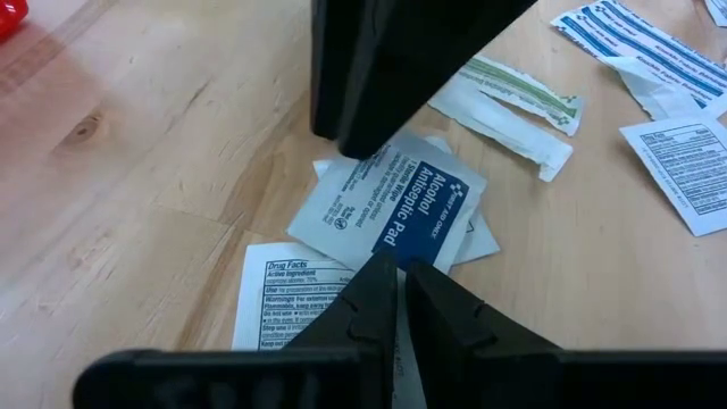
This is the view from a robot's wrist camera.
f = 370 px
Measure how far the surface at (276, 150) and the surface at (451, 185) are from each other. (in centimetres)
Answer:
6.3 cm
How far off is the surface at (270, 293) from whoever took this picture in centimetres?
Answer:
10.4 cm
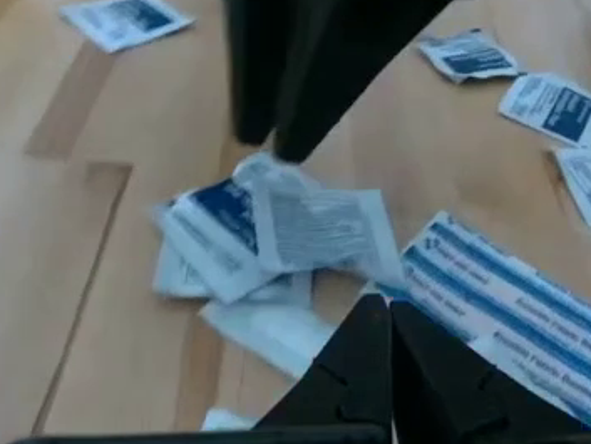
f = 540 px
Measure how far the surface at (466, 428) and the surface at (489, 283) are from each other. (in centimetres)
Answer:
13.9 cm
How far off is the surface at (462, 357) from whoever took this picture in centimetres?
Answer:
7.7 cm
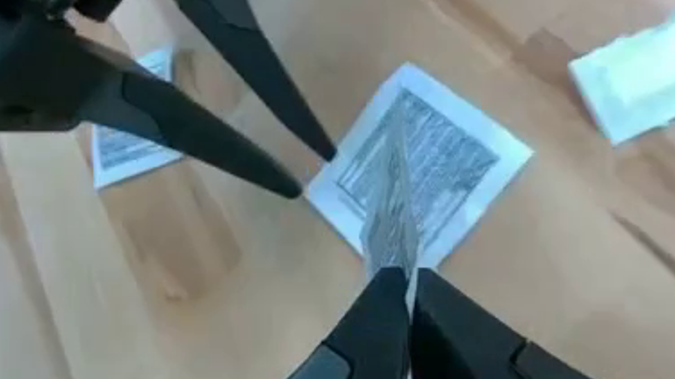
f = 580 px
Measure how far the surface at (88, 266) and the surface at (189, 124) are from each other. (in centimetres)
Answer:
11.0 cm
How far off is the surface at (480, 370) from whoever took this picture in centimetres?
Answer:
6.9 cm
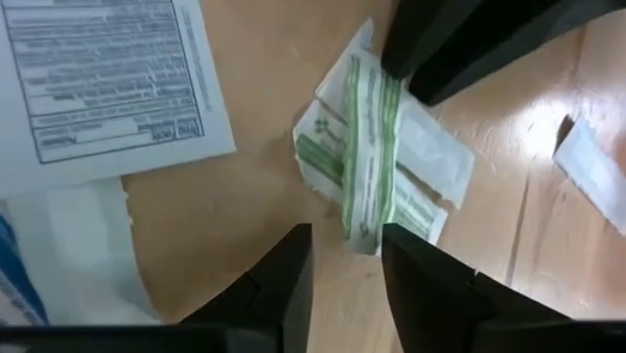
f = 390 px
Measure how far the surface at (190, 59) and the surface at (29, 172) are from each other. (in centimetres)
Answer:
4.3 cm
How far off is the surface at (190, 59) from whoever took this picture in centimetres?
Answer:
9.7 cm
